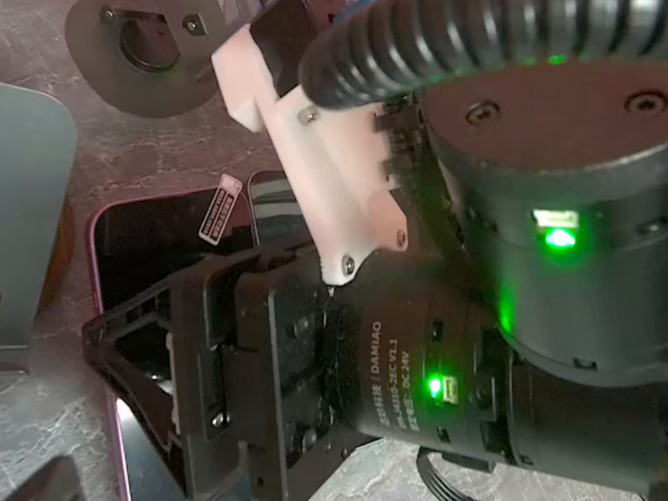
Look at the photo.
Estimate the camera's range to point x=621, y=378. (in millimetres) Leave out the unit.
118

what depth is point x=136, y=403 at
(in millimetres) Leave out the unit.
212

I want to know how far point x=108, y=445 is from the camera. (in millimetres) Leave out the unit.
260

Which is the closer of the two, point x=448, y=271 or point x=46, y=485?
point x=46, y=485

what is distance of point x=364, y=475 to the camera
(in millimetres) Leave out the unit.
314

